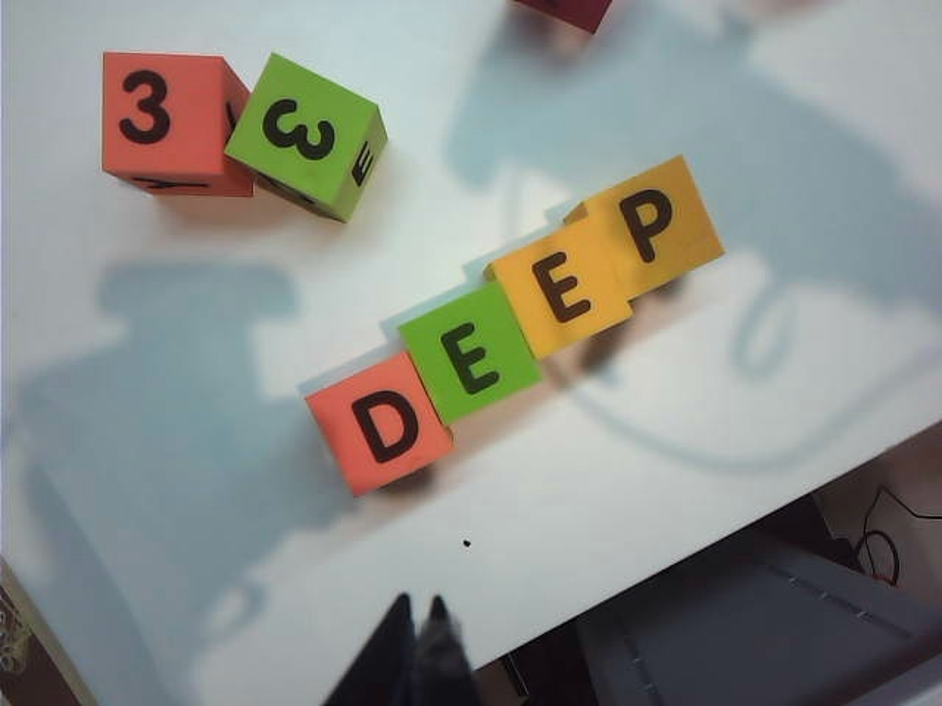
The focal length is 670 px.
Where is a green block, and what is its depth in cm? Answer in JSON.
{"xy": [468, 349], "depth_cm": 30.2}
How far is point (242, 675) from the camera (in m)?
0.351
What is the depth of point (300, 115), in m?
0.292
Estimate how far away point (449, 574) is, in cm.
35.5
